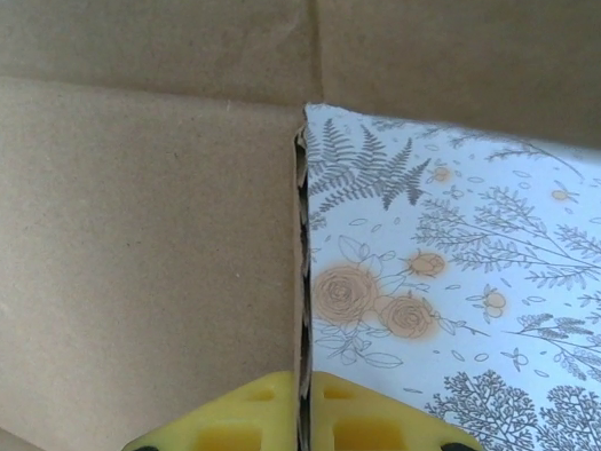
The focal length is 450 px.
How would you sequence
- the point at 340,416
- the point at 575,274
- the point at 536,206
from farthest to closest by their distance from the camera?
the point at 536,206 → the point at 575,274 → the point at 340,416

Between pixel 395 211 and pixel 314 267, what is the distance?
0.072 metres

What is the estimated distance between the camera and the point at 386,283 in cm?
27.9

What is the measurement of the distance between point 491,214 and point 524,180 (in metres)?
0.041

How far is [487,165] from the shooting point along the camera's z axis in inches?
12.96

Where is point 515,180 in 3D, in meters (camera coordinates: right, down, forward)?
(0.152, -0.032, 0.317)

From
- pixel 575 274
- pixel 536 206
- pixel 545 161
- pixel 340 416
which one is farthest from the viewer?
pixel 545 161

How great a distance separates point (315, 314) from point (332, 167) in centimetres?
12.7

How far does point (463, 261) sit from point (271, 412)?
237 mm

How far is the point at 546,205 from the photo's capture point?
29.9 centimetres

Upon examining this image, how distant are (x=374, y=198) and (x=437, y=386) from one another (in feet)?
0.452

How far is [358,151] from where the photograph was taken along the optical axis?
357 millimetres

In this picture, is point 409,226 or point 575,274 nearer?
point 575,274

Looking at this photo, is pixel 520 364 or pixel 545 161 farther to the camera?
pixel 545 161

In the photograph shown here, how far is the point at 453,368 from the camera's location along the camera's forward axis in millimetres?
241

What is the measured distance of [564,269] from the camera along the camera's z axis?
26.8 centimetres

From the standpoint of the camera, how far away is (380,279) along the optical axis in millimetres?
282

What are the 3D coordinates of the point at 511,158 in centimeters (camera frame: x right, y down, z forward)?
(15.5, -4.9, 33.1)

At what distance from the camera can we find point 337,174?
34.5cm

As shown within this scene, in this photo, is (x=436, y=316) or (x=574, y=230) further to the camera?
(x=574, y=230)

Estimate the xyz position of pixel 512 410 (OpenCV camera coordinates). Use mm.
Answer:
(106, 93, 224)

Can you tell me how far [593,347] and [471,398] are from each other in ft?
0.239

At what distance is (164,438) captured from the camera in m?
0.063
